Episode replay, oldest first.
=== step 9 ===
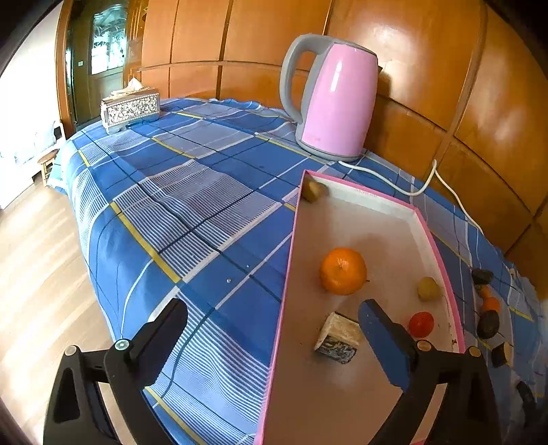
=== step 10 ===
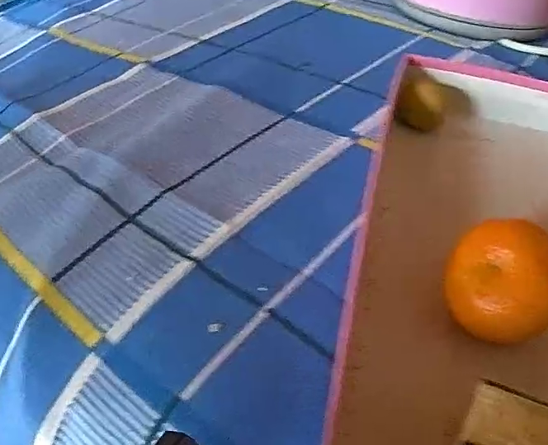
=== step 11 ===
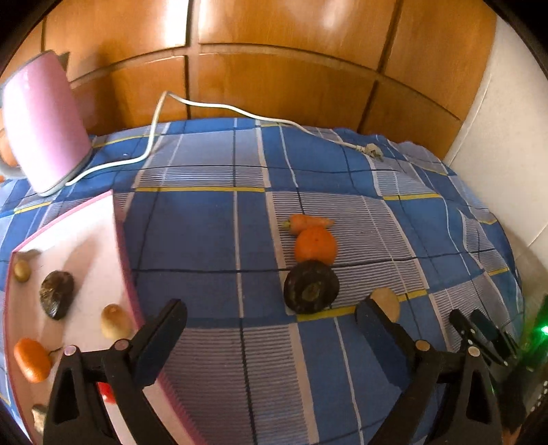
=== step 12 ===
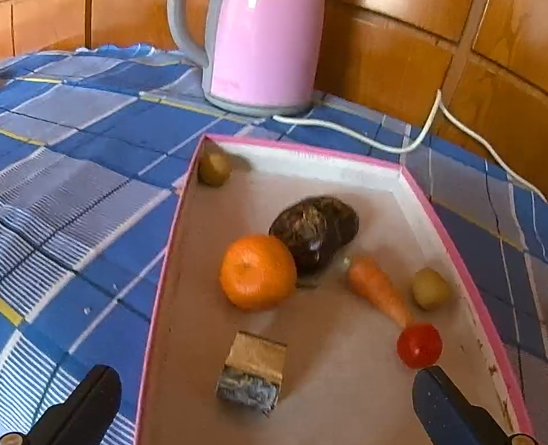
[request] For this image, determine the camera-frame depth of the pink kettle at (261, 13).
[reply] Approx. 34.5 centimetres
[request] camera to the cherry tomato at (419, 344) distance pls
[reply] Approx. 16.8 centimetres
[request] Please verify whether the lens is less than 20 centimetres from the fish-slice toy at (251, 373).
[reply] Yes
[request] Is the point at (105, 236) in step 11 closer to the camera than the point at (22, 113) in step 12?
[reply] Yes
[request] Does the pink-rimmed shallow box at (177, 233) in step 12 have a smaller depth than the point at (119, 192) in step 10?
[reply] Yes
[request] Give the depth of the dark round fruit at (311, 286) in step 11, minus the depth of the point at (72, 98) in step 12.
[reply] -26.6 centimetres
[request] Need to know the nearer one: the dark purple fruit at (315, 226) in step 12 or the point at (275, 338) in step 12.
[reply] The point at (275, 338) in step 12
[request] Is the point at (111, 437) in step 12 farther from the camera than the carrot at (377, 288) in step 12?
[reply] No
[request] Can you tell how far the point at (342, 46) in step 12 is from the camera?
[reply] Approx. 51.3 centimetres
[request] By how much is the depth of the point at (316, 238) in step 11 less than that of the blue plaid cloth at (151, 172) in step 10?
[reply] 6.0 centimetres
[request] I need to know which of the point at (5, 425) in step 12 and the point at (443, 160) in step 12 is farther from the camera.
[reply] The point at (443, 160) in step 12
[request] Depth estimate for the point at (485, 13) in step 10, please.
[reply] Approx. 34.4 centimetres
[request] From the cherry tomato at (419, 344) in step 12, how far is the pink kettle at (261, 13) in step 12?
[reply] Approx. 36.0 centimetres
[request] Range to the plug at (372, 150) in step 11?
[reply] Approx. 33.6 centimetres
